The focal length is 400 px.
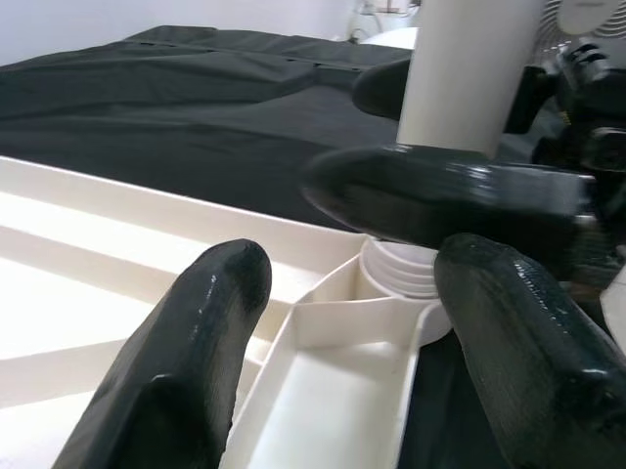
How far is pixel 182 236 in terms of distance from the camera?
0.27 metres

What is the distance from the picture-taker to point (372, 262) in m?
0.20

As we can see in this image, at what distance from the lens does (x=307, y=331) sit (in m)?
0.20

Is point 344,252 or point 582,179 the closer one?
point 582,179

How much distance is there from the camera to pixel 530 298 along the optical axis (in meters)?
0.06

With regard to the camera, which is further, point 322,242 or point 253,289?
point 322,242

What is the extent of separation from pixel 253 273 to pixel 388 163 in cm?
4.1

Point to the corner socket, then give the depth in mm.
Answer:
(391, 270), 188 mm

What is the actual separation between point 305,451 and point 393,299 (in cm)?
7.7

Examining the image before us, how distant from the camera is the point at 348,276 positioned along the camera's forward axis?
8.01 inches

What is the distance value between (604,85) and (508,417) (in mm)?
102

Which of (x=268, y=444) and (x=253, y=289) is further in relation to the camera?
(x=268, y=444)

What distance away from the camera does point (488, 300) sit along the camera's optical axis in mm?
71

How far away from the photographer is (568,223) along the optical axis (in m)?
0.09

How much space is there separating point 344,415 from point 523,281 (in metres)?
0.13

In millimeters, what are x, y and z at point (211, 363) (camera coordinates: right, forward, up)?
(-17, 61, -20)

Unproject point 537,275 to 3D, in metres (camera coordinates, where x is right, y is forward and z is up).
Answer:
(0.039, 0.068, -0.007)

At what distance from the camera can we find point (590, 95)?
11.2 cm
